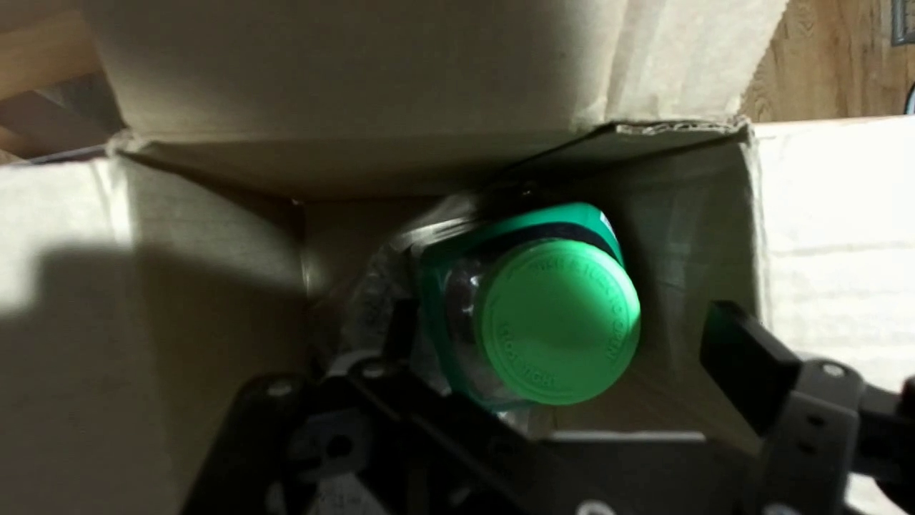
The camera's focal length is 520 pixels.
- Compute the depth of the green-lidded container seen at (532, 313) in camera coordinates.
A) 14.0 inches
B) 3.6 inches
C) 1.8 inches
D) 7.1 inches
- D
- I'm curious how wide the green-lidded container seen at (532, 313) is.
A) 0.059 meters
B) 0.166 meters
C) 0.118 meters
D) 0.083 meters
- D
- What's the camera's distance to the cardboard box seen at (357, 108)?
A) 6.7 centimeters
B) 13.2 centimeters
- B
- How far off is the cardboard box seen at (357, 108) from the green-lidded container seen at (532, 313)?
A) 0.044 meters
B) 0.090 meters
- B
